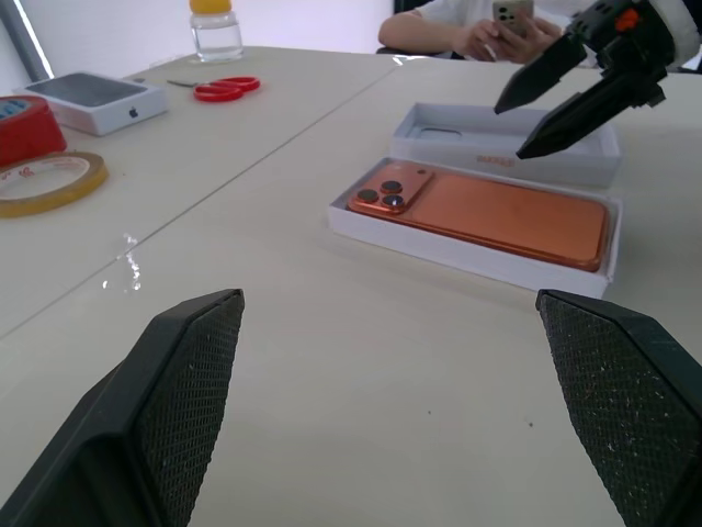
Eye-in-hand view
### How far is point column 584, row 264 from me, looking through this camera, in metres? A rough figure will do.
0.23 m or so.

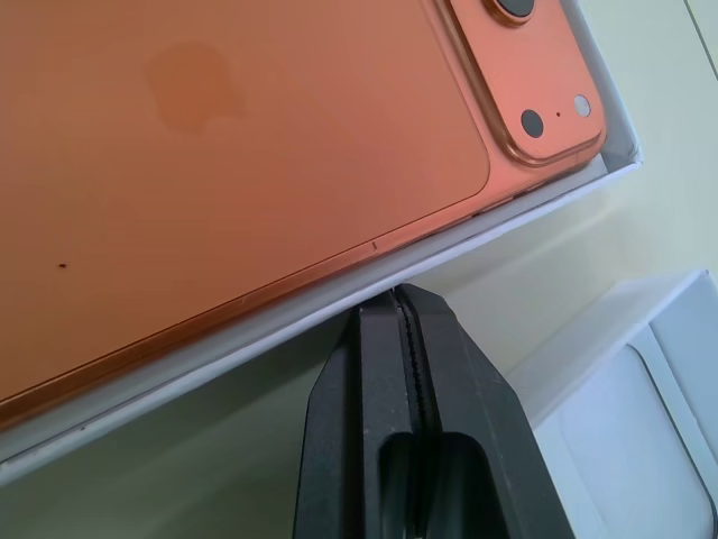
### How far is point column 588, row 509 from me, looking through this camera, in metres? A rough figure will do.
0.11 m or so.

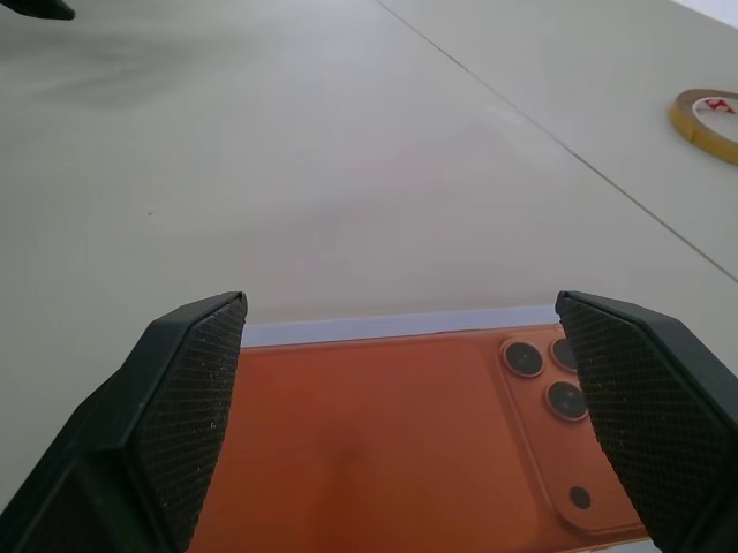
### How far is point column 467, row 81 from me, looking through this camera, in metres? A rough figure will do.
0.39 m or so.

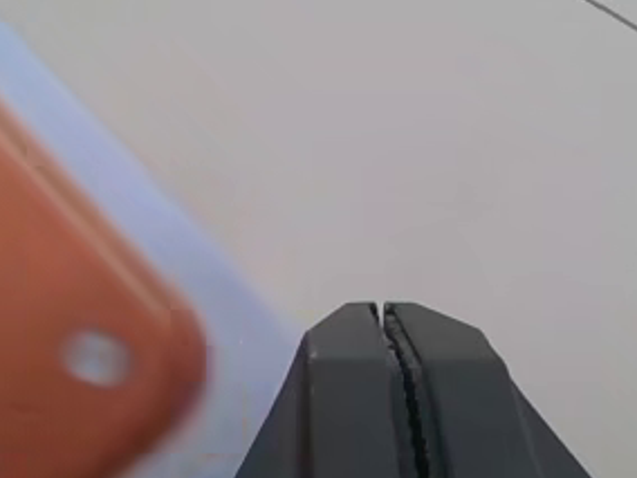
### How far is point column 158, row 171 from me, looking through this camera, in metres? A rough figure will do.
0.15 m or so.

